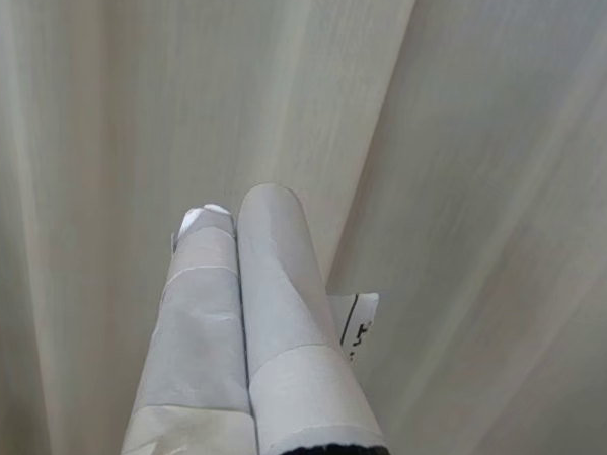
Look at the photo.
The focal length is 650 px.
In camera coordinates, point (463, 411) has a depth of 60.8 cm.
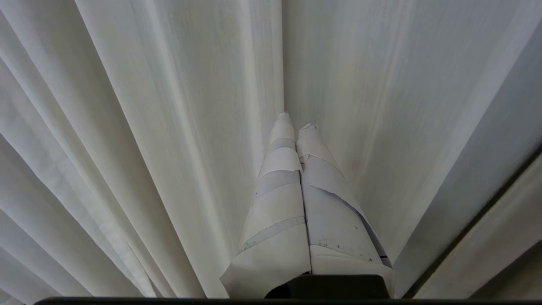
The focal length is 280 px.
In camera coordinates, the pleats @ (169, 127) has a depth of 41.5 cm.
